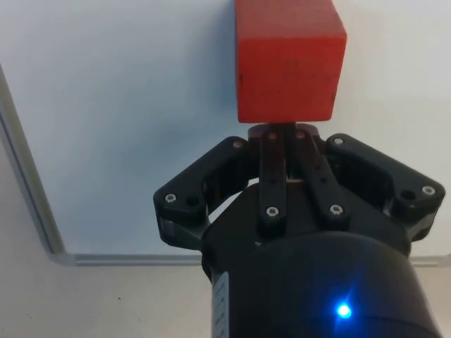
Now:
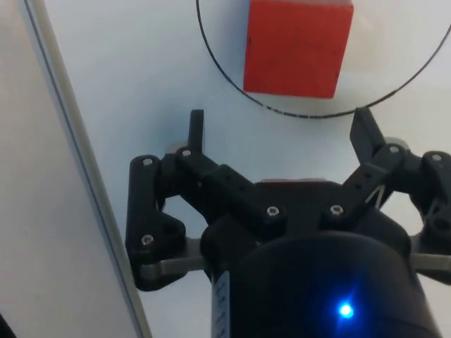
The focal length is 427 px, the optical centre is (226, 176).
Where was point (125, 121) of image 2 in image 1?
out of view
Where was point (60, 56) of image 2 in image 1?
out of view
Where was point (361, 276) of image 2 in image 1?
on the gripper
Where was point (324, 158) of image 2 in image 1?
out of view
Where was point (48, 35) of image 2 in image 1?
out of view
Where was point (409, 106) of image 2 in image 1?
out of view
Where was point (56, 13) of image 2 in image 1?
out of view
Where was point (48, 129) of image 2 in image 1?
out of view
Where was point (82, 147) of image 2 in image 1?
out of view
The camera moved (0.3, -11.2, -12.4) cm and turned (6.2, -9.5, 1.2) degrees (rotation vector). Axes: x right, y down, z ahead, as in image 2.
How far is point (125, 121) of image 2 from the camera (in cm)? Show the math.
In image 1: out of view, so can't triangulate
Depth ≈ 31.1 cm
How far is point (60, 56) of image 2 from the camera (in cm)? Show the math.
In image 1: out of view, so can't triangulate
Depth ≈ 28.4 cm
